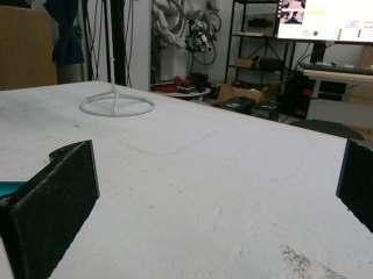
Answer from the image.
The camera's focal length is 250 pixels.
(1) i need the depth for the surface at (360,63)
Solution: Looks like 2.03 metres.
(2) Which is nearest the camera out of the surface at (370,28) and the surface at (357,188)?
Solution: That's the surface at (357,188).
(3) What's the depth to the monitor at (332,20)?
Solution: Around 1.45 metres.
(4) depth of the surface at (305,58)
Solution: Maybe 2.77 metres.
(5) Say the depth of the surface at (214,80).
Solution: Roughly 3.51 metres from the viewpoint.
